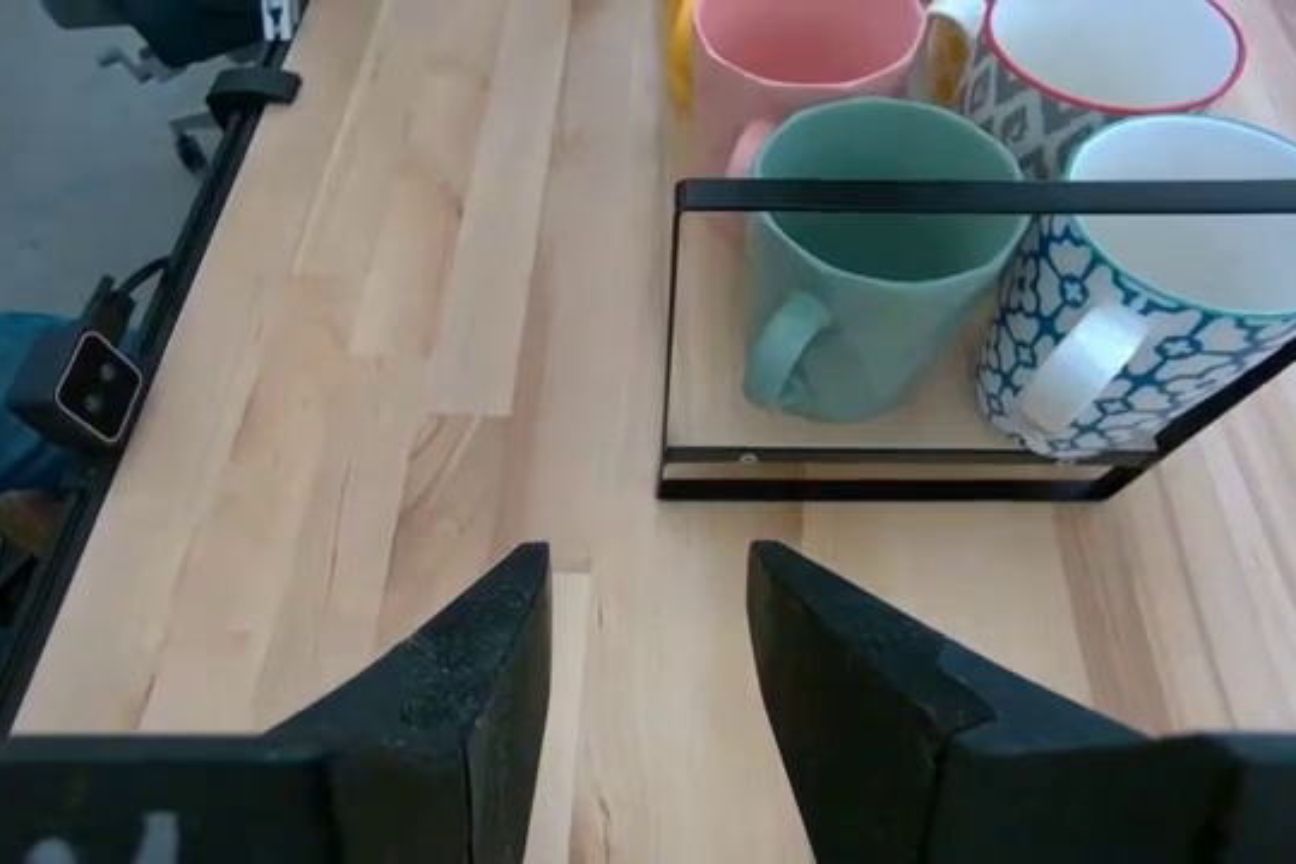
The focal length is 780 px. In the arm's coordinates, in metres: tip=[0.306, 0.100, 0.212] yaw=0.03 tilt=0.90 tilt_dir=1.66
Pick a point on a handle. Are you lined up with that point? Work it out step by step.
Handle: pixel (1083, 363)
Where the gripper would land, going straight down: (650, 780)
Error right in the image ≈ 0.130 m
Error up in the image ≈ 0.095 m
Image right, in the arm's axes = (cos(yaw), sin(yaw)) = (cos(0.03), sin(0.03)) = (1.000, 0.030)
Image up, in the arm's axes = (-sin(yaw), cos(yaw)) = (-0.030, 1.000)
Move = error right × image right + error up × image up = 0.130 × (1.000, 0.030) + 0.095 × (-0.030, 1.000) = (0.127, 0.099) m
Goal = tip + move = (0.306, 0.100) + (0.127, 0.099) = (0.433, 0.199) m
Distance to move = √(0.127² + 0.099²) = 0.161 m
Lined up (within 0.02 m)? 0.161 ≥ 0.02, so no
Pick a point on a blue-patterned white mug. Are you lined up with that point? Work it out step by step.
Blue-patterned white mug: pixel (1153, 301)
Where the gripper would land, going straight down: (650, 780)
Error right in the image ≈ 0.147 m
Error up in the image ≈ 0.108 m
Image right, in the arm's axes = (cos(yaw), sin(yaw)) = (cos(0.03), sin(0.03)) = (1.000, 0.030)
Image up, in the arm's axes = (-sin(yaw), cos(yaw)) = (-0.030, 1.000)
Move = error right × image right + error up × image up = 0.147 × (1.000, 0.030) + 0.108 × (-0.030, 1.000) = (0.144, 0.112) m
Goal = tip + move = (0.306, 0.100) + (0.144, 0.112) = (0.450, 0.212) m
Distance to move = √(0.144² + 0.112²) = 0.182 m
Lined up (within 0.02 m)? 0.182 ≥ 0.02, so no
